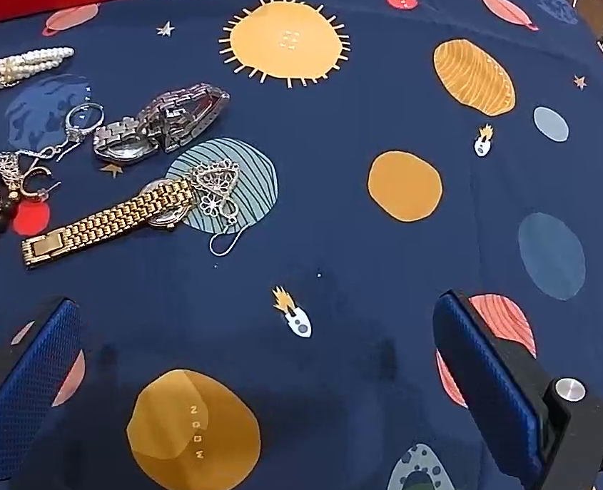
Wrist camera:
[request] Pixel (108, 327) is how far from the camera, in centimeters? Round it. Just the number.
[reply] 16
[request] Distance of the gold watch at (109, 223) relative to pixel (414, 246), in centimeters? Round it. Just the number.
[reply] 13
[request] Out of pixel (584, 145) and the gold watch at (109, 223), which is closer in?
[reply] gold watch at (109, 223)
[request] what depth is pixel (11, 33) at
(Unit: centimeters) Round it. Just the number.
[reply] 21
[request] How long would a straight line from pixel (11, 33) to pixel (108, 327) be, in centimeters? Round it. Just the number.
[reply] 21
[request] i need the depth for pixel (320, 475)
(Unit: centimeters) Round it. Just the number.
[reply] 14
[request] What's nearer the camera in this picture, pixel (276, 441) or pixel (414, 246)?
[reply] pixel (276, 441)
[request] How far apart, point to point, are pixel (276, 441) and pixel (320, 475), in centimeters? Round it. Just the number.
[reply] 2
